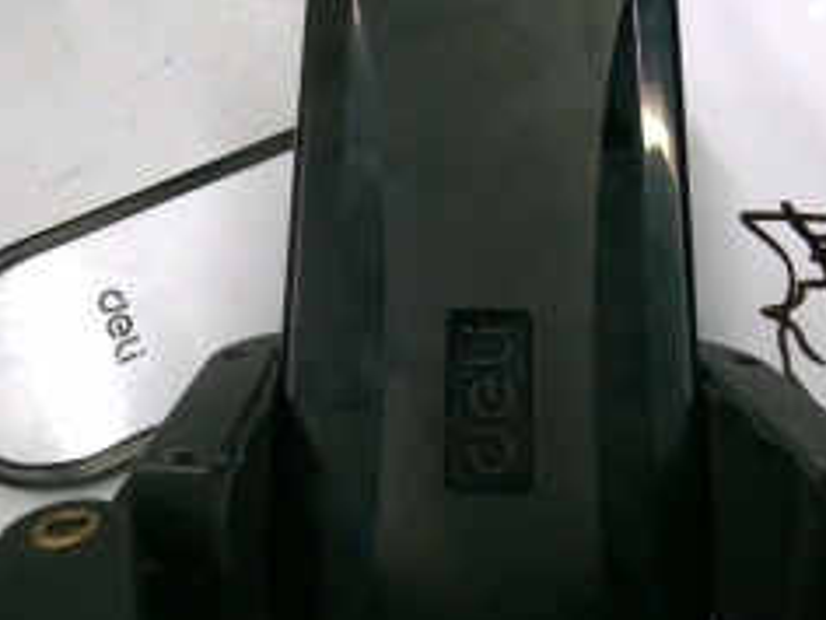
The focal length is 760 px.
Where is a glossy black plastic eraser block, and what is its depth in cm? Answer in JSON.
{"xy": [484, 334], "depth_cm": 7.7}
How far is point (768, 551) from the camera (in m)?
0.066
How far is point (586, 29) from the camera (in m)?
0.086
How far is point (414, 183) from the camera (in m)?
0.082
